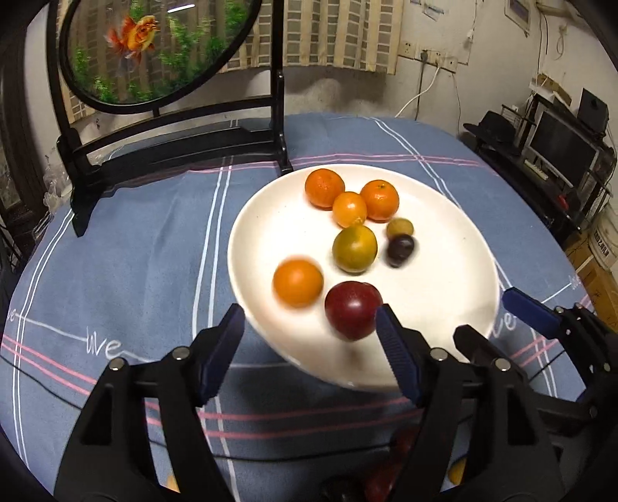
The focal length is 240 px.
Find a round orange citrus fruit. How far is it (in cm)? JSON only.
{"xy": [323, 185], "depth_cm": 24.5}
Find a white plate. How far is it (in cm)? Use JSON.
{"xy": [445, 288], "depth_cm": 19.9}
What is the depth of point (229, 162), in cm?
34.4
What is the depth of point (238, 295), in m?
0.15
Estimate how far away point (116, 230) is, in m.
0.23
